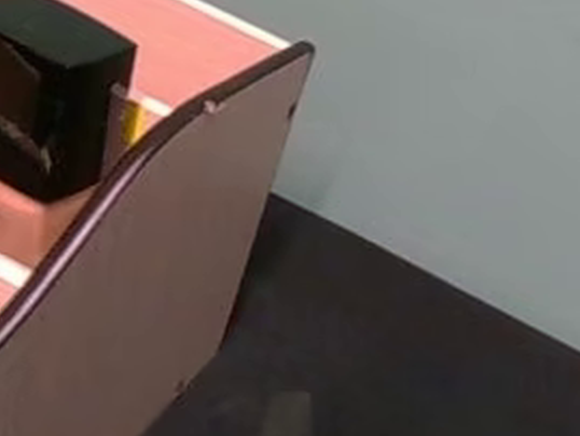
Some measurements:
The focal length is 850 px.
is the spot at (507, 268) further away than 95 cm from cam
No.
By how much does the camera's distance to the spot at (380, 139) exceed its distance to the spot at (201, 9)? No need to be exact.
15 cm.
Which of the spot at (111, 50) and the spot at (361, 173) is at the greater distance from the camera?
The spot at (361, 173).
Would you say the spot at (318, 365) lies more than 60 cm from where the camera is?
No.
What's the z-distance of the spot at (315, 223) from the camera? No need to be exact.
45 cm.
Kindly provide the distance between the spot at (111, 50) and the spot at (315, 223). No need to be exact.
24 cm.
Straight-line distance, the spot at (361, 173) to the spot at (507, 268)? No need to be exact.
9 cm.
